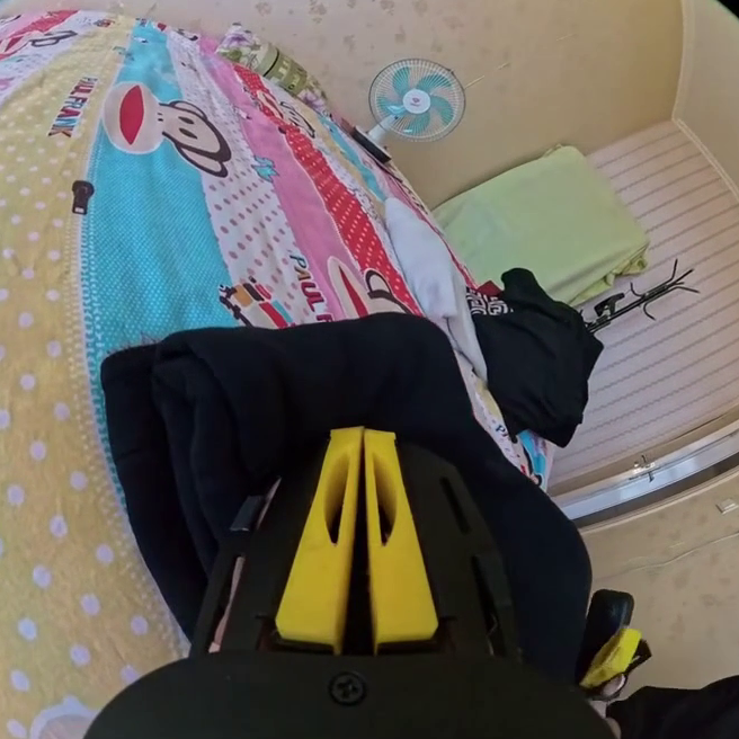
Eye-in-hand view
Ranking the surface at x=183, y=185 and the surface at x=461, y=199 by distance from the camera, which comes out farther? Tell me briefly.
Answer:
Looks like the surface at x=461, y=199.
What's the depth of the surface at x=108, y=427 in this frame? Tell me briefly.
Answer:
Estimated at 11.3 cm.
Is the surface at x=85, y=375 further away from the camera than the surface at x=130, y=234?
Answer:
Nope
